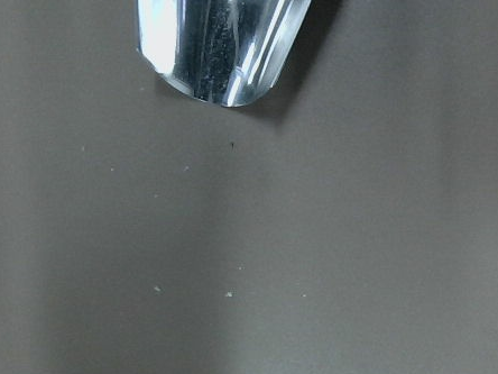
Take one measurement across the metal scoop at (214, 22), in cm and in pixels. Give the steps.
True span ≈ 8.0 cm
Edges: (138, 22), (302, 22)
Span in pixels = 302 - 138 = 164 px
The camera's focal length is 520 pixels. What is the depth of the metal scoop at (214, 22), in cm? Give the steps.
Depth = focal length · true span / span in pixels = 520 · 8.0 / 164 = 25.4 cm
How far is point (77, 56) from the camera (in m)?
0.274
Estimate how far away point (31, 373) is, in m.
0.277
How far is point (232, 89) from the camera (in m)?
0.261
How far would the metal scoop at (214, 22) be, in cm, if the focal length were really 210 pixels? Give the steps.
Depth = focal length · true span / span in pixels = 210 · 8.0 / 164 = 10.2 cm
